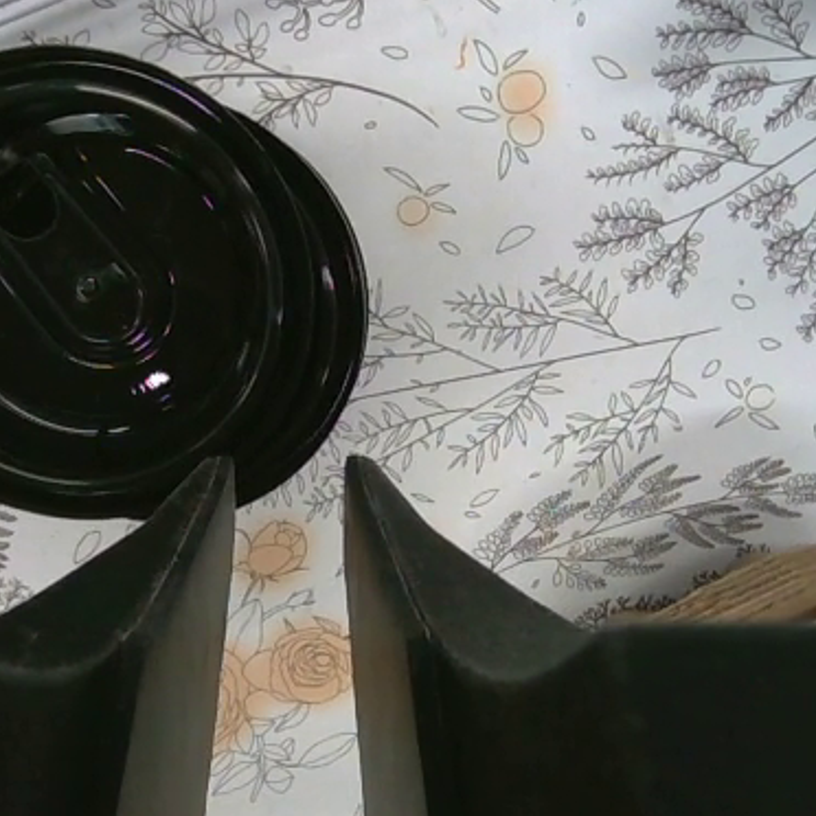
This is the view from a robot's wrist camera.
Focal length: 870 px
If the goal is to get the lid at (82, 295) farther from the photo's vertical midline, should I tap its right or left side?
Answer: right
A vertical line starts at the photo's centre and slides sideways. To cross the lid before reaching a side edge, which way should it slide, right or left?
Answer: left
